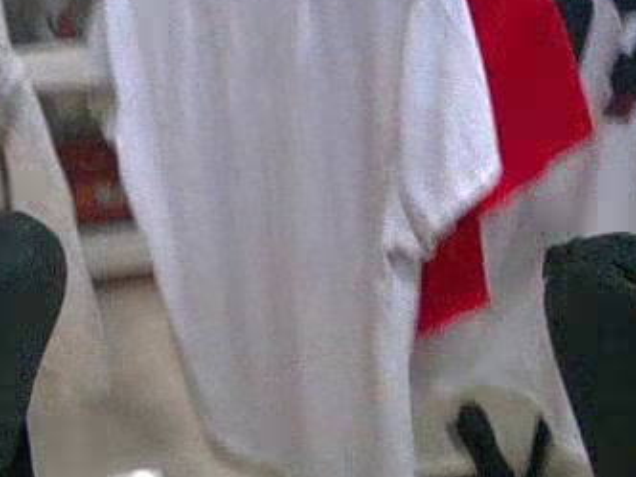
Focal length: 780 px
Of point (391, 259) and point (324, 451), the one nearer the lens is point (391, 259).
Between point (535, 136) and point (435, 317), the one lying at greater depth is point (435, 317).
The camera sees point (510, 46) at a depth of 51.4 cm.
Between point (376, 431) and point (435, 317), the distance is 12.9 cm.
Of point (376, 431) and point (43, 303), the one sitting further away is point (376, 431).
